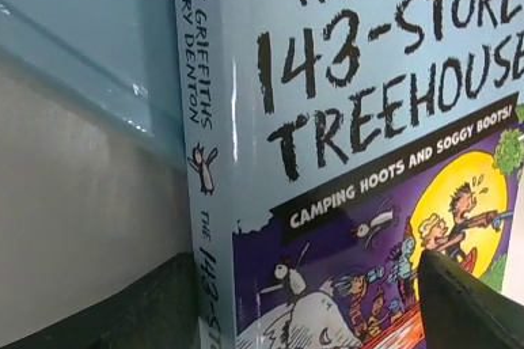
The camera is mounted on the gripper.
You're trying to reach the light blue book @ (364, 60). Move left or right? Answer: right
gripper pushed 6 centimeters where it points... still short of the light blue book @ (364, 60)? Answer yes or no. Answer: no
